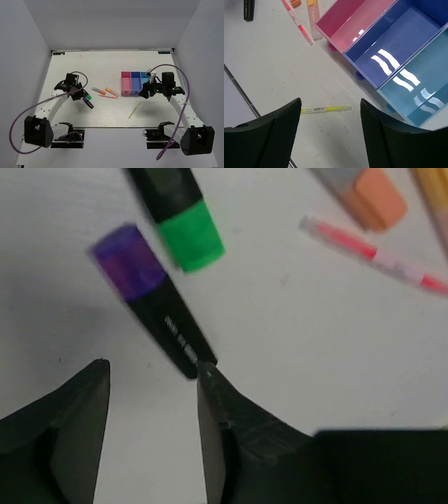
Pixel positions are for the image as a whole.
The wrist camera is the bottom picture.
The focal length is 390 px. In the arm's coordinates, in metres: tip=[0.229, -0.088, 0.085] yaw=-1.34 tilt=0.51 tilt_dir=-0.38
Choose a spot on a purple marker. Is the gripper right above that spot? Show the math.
Purple marker: at (154, 306)
Where the gripper would land: (115, 294)
Offset right in the image ≈ 0.018 m
Offset up in the image ≈ -0.003 m
Image right, in the arm's axes = (cos(yaw), sin(yaw)) = (cos(-1.34), sin(-1.34)) = (0.229, -0.973)
Image up, in the arm's axes = (-sin(yaw), cos(yaw)) = (0.973, 0.229)
Move = offset right × image right + offset up × image up = 0.018 × (0.229, -0.973) + (-0.003) × (0.973, 0.229) = (0.001, -0.018) m
Target = tip + move = (0.229, -0.088) + (0.001, -0.018) = (0.230, -0.106) m
Length of the move = √(0.001² + (-0.018)²) = 0.018 m
Lined up (within 0.02 m)? 0.018 < 0.02, so yes
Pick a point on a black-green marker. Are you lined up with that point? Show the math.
Black-green marker: at (158, 174)
Where the gripper would land: (115, 294)
Offset right in the image ≈ 0.020 m
Offset up in the image ≈ 0.063 m
Image right, in the arm's axes = (cos(yaw), sin(yaw)) = (cos(-1.34), sin(-1.34)) = (0.229, -0.973)
Image up, in the arm's axes = (-sin(yaw), cos(yaw)) = (0.973, 0.229)
Move = offset right × image right + offset up × image up = 0.020 × (0.229, -0.973) + 0.063 × (0.973, 0.229) = (0.066, -0.005) m
Target = tip + move = (0.229, -0.088) + (0.066, -0.005) = (0.295, -0.093) m
Length of the move = √(0.066² + (-0.005)²) = 0.066 m
Lined up (within 0.02 m)? 0.066 ≥ 0.02, so no
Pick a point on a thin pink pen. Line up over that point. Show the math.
Thin pink pen: at (382, 260)
Where the gripper would land: (115, 294)
Offset right in the image ≈ 0.172 m
Offset up in the image ≈ 0.006 m
Image right, in the arm's axes = (cos(yaw), sin(yaw)) = (cos(-1.34), sin(-1.34)) = (0.229, -0.973)
Image up, in the arm's axes = (-sin(yaw), cos(yaw)) = (0.973, 0.229)
Move = offset right × image right + offset up × image up = 0.172 × (0.229, -0.973) + 0.006 × (0.973, 0.229) = (0.045, -0.166) m
Target = tip + move = (0.229, -0.088) + (0.045, -0.166) = (0.274, -0.254) m
Length of the move = √(0.045² + (-0.166)²) = 0.172 m
Already lined up (within 0.02 m)? 0.172 ≥ 0.02, so no
